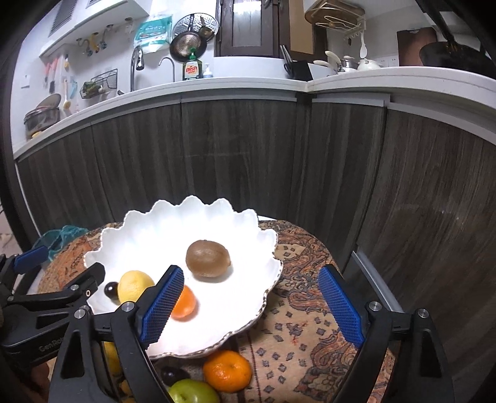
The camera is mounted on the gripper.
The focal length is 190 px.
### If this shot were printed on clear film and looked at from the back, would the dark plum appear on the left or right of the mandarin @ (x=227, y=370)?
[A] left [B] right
[B]

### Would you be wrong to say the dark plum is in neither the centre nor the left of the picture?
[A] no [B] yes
[B]

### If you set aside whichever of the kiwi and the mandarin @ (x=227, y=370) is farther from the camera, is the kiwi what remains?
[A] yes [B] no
[B]

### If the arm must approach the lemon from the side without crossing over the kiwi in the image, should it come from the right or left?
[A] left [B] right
[A]

